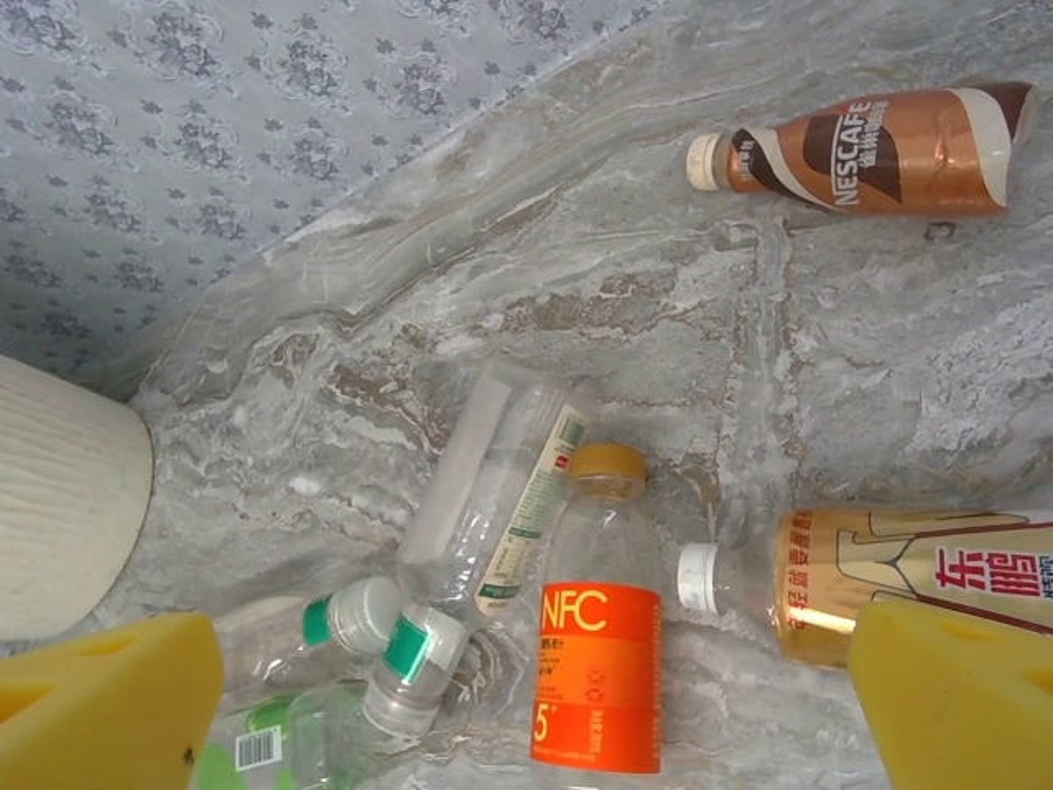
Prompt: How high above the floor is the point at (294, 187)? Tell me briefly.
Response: Its height is 2.3 cm.

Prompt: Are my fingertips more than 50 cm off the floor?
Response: No.

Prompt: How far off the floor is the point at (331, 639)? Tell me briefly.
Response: It's 4.6 cm up.

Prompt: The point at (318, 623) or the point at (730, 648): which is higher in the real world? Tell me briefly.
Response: The point at (318, 623) is higher.

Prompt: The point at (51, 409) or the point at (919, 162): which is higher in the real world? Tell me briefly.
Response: The point at (51, 409) is higher.

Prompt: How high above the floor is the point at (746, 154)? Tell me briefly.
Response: Its height is 3.6 cm.

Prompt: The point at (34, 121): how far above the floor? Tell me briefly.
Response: It's 18.5 cm up.

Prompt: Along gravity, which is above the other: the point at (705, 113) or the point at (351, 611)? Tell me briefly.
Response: It's the point at (351, 611).

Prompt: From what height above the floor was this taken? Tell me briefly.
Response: It's 34.0 cm up.

